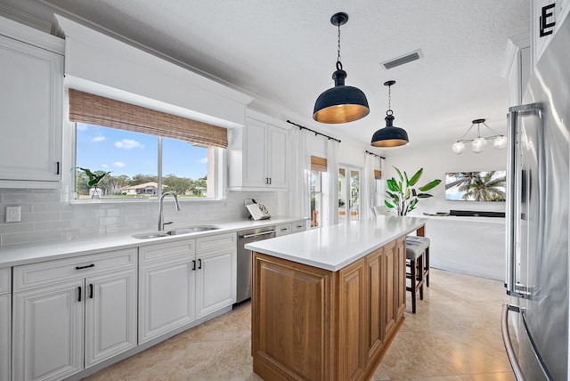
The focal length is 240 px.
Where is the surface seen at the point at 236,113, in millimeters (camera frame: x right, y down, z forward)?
(-573, -910, 2867)

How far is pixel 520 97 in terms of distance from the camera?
202 centimetres

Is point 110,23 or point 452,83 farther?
point 452,83

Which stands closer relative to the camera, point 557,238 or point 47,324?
point 557,238

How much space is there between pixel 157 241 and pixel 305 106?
2903mm

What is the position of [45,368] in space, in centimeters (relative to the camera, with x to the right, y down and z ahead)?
(-149, 110, 151)

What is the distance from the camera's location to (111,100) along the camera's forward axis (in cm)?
210

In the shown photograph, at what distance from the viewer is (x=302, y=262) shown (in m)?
1.39

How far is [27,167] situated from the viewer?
1.59 m

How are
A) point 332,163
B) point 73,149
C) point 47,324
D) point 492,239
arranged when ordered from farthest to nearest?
1. point 332,163
2. point 492,239
3. point 73,149
4. point 47,324

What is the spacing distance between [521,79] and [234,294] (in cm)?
332

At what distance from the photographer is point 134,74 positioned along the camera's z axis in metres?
2.03

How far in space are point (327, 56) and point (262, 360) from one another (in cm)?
270

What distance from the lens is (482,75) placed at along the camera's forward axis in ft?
9.27

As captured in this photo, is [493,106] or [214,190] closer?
[214,190]

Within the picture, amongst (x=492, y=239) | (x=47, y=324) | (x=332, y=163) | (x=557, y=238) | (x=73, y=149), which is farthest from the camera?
(x=332, y=163)

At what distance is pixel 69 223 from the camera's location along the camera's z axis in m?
1.98

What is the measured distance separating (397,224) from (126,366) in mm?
2763

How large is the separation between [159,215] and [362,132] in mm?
4439

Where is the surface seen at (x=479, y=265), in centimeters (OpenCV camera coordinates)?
(302, 117, 377)

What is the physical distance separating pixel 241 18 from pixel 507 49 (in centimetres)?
236

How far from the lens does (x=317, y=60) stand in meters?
2.51

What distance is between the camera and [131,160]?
7.92 ft
